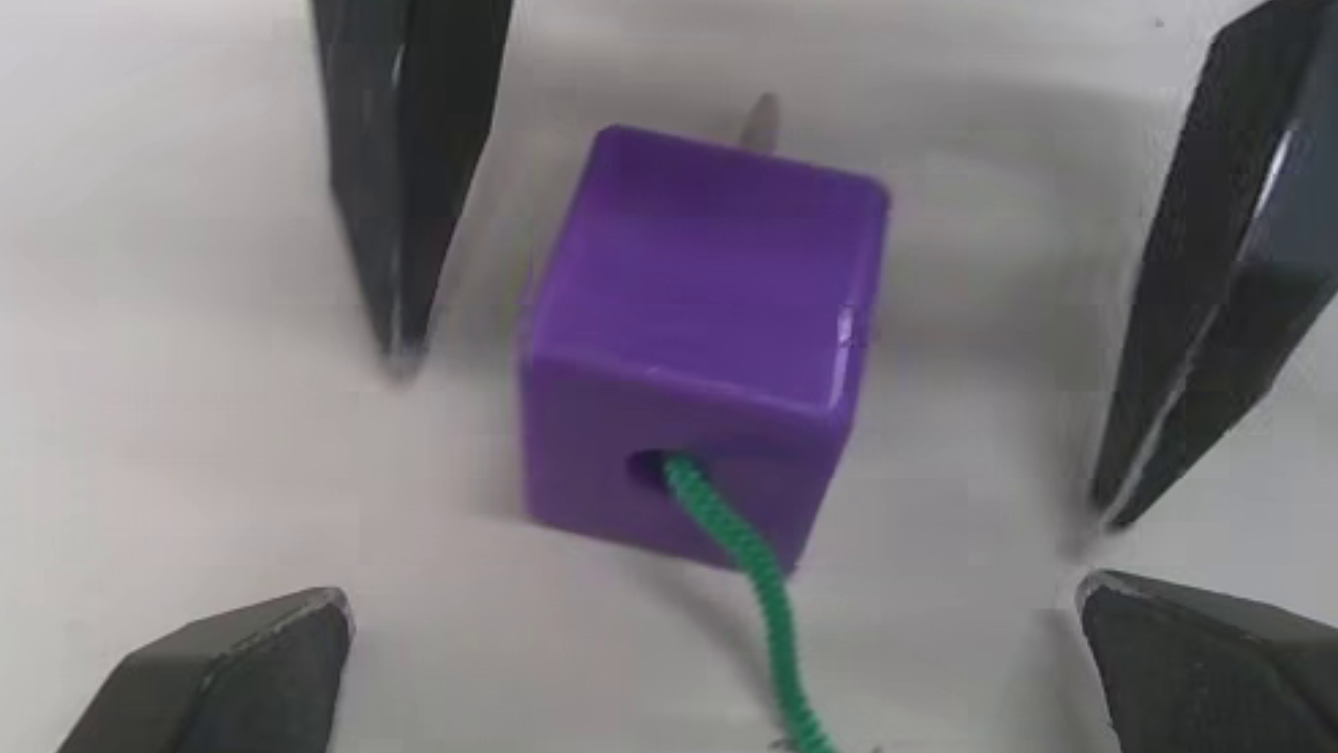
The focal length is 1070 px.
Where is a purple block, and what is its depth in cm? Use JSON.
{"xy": [702, 319], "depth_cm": 9.0}
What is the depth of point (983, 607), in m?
0.11
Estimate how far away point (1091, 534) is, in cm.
11.0
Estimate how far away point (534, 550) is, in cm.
10.8
